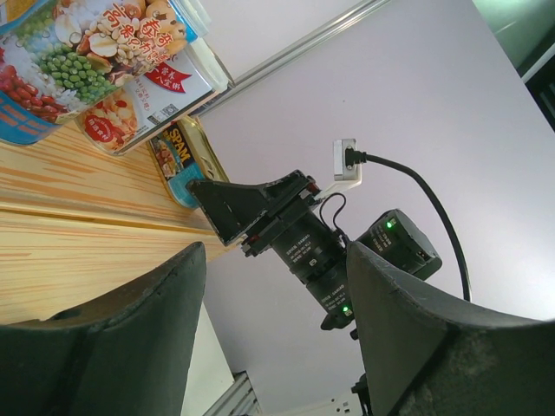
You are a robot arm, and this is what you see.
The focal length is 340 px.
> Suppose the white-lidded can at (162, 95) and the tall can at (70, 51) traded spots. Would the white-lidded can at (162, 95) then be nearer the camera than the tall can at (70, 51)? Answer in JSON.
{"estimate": "yes"}
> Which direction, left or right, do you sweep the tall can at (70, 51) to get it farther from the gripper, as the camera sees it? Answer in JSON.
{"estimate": "left"}
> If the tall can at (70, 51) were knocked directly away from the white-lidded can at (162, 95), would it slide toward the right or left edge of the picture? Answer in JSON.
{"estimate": "left"}
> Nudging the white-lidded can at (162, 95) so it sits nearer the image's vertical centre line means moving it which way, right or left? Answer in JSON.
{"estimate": "right"}
